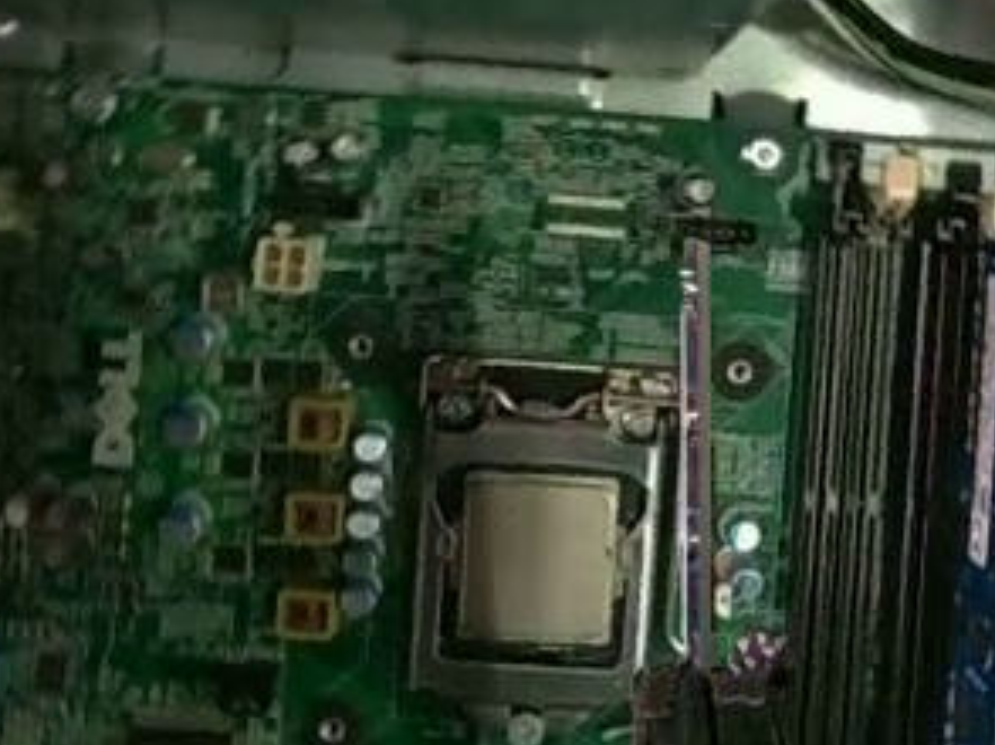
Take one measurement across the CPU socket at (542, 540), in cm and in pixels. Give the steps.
Real span ≈ 6.6 cm
Opposite edges: (534, 708), (551, 366)
Apparent span = √((551 − 534)² + (708 − 366)²) = 342 px
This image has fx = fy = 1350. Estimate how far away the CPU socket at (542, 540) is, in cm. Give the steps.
Depth = focal length × real span / apparent span = 1350 × 6.6 / 342 = 26.1 cm
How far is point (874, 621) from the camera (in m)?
0.27
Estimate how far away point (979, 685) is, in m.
0.24
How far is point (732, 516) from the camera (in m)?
0.27
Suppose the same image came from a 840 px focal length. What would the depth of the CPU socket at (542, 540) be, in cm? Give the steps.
Depth = focal length × real span / apparent span = 840 × 6.6 / 342 = 16.2 cm
